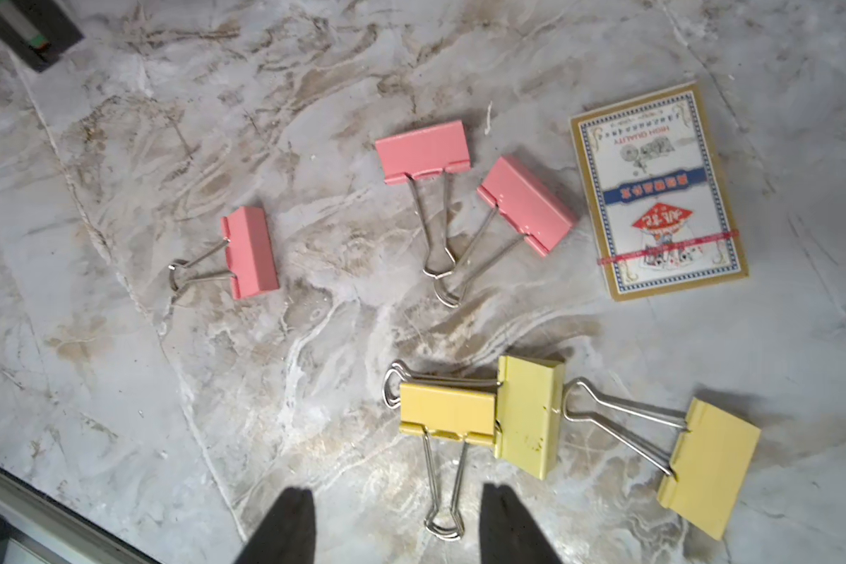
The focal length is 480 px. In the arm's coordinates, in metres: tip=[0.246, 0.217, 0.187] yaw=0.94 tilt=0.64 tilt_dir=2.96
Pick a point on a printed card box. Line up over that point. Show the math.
Printed card box: pixel (658, 194)
Where the gripper would land: (498, 377)
Error right in the image ≈ 0.077 m
Error up in the image ≈ 0.086 m
Image right, in the arm's axes = (cos(yaw), sin(yaw)) = (cos(0.94), sin(0.94)) = (0.590, 0.808)
Image up, in the arm's axes = (-sin(yaw), cos(yaw)) = (-0.808, 0.590)
Move = error right × image right + error up × image up = 0.077 × (0.590, 0.808) + 0.086 × (-0.808, 0.590) = (-0.024, 0.113) m
Target = tip + move = (0.246, 0.217) + (-0.024, 0.113) = (0.222, 0.330) m
Distance to move = √((-0.024)² + 0.113²) = 0.116 m
Already lined up (within 0.02 m)? 0.116 ≥ 0.02, so no
